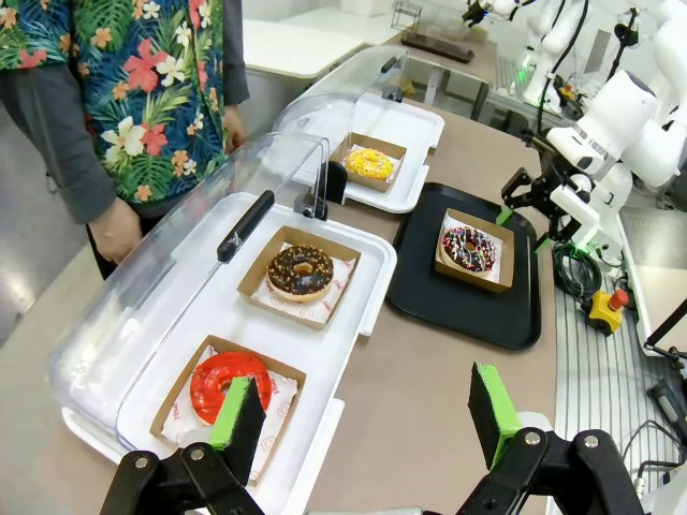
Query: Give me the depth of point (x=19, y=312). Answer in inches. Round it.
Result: Approx. 52 inches.
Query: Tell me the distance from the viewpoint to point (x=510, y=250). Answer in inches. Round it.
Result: Approx. 26 inches.
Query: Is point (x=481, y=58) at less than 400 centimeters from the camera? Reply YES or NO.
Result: YES.
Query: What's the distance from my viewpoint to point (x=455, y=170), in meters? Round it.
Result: Approx. 0.84 meters.
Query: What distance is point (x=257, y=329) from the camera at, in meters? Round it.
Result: Approx. 0.49 meters.
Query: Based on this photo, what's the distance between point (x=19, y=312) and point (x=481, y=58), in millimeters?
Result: Approx. 2484 millimeters.
